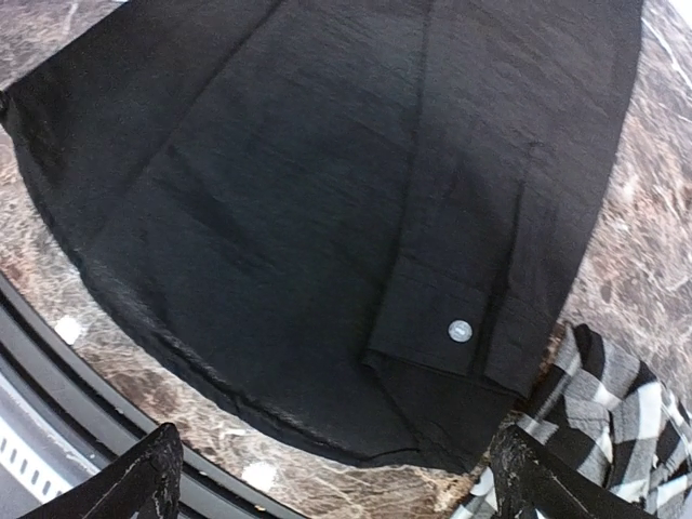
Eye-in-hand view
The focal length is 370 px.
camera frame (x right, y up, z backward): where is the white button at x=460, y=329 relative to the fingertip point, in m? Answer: (0.068, 0.014, -0.102)
